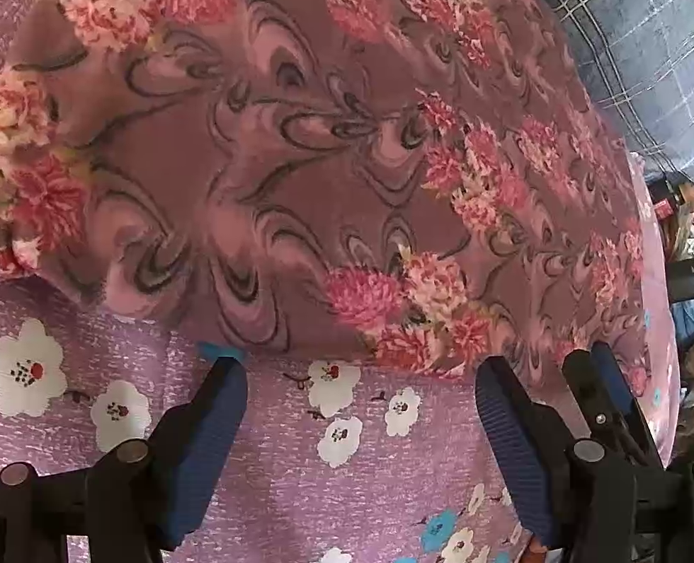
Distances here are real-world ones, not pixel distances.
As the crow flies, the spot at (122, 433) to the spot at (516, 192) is 0.194 meters.
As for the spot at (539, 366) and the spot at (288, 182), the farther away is the spot at (539, 366).
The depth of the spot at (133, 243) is 0.101 meters.
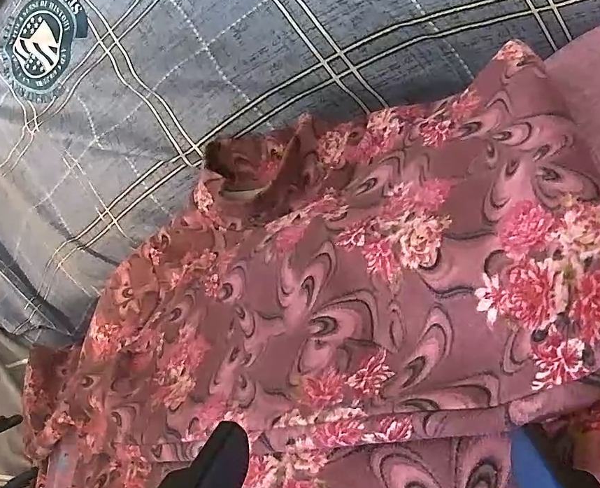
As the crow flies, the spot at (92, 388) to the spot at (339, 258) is 0.241 meters.
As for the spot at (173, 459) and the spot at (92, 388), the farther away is the spot at (92, 388).
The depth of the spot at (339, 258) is 0.187 meters.
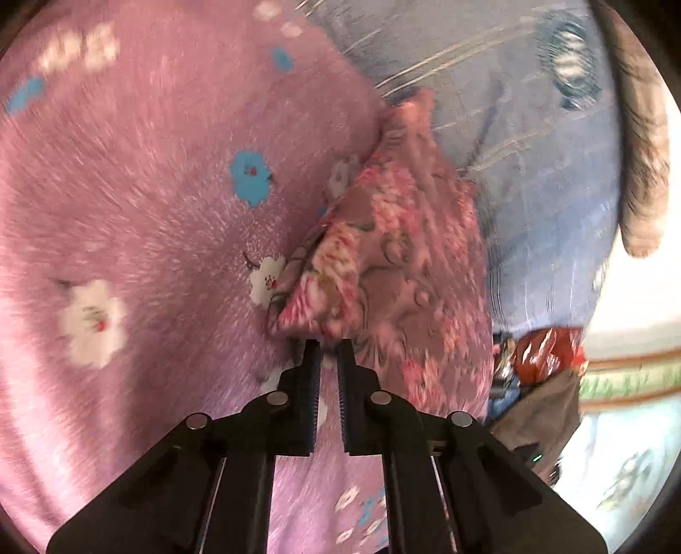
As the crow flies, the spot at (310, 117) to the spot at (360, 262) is 0.097 meters.
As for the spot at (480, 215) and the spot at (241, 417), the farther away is the spot at (480, 215).
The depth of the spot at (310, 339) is 0.117 meters.
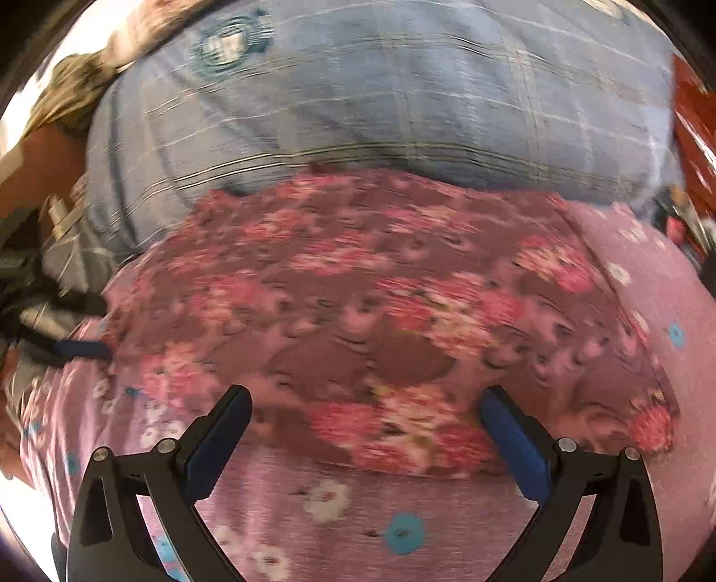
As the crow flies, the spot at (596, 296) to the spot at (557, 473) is 0.105 meters.
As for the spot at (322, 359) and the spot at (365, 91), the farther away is the spot at (365, 91).
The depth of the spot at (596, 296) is 0.114 meters.
